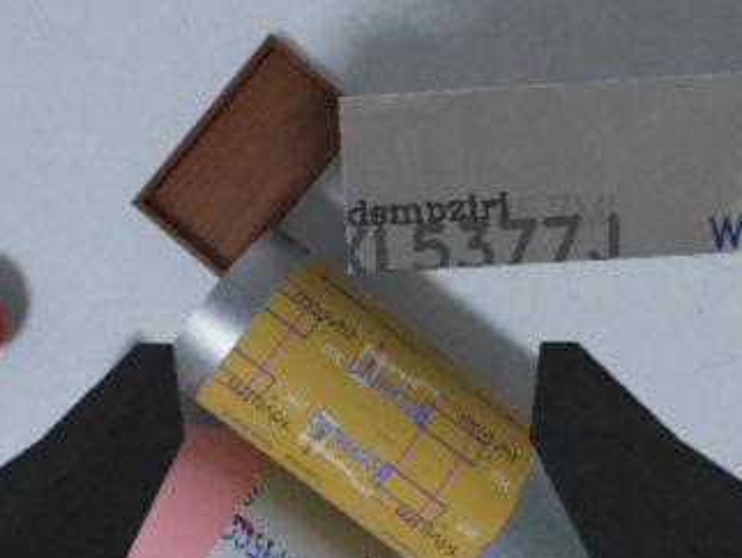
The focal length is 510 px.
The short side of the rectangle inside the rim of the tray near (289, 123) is 1.7 inches.
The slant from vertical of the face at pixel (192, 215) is 90°.
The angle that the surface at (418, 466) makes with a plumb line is 84°.
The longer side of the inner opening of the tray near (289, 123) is 3.2 inches.
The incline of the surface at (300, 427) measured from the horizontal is 16°.
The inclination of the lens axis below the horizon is 85°.
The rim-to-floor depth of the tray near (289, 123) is 0.3 inches.
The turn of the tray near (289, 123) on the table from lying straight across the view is 49°.
